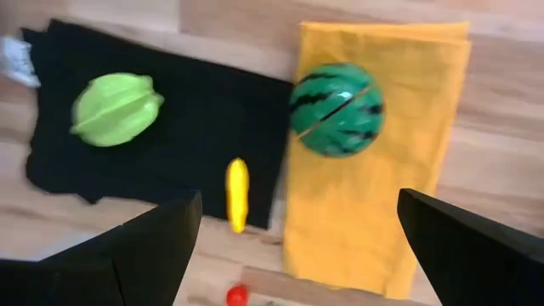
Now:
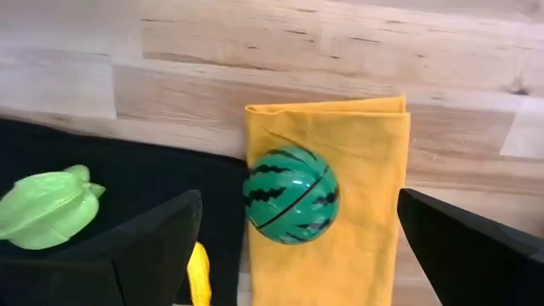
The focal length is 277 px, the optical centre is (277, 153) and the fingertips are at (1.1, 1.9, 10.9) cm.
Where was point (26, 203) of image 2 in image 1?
[99, 100]
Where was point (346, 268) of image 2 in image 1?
[378, 203]
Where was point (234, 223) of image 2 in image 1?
[275, 146]
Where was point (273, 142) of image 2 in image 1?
[322, 60]
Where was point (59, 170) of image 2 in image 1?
[127, 74]
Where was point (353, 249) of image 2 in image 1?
[389, 183]
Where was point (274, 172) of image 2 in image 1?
[322, 79]
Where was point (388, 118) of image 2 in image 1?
[445, 45]
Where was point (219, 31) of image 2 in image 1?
out of view
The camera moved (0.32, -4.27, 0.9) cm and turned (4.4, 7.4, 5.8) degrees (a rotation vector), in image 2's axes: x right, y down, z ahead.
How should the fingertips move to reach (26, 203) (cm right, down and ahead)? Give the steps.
In image 1: (99, 100)
Lens distortion: small
With the camera's turn undone = (99, 100) rotated by (-4.4, -7.4, -5.8) degrees = (42, 139)
Shift in y = 139 − 203 = -64 px
Pixels from centre = 139 − 153 = -14 px
Depth = (focal length × move down − pixels from centre × move ahead) / shift = (277 × (-4.27) − (-14) × 0.9) / (-64) = (-1182.79 − (-12.6)) / (-64) = -1170.19 / (-64) = 18.3 cm
Right of the camera ≈ -16.8 cm
Down from the camera ≈ 3.4 cm
From the fingertips = (right, down, depth) − fingertips = (-16.8, 3.4, 18.3) − (1.1, 1.9, 10.9) = (-17.9, 1.5, 7.4) cm
If I closed now, would that point be between the fingertips? no
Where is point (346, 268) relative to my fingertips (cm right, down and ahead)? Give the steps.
In image 1: (378, 203)
Lens distortion: small
With the camera's turn undone = (378, 203) rotated by (-4.4, -7.4, -5.8) degrees = (346, 214)
Shift in y = 214 − 268 = -54 px
Pixels from centre = 214 − 153 = 61 px
Depth = (focal length × move down − pixels from centre × move ahead) / shift = (277 × (-4.27) − 61 × 0.9) / (-54) = (-1182.79 − 54.9) / (-54) = -1237.69 / (-54) = 22.9 cm
Right of the camera = (x − centre x) × depth / focal length = (346 − 277) × 22.9 / 277 = 5.7 cm
Down from the camera = (y − centre y) × depth / focal length = (268 − 153) × 22.9 / 277 = 9.5 cm
From the fingertips = (right, down, depth) − fingertips = (5.7, 9.5, 22.9) − (1.1, 1.9, 10.9) = (4.6, 7.6, 12.0) cm
If I closed now, would that point be between the fingertips? no
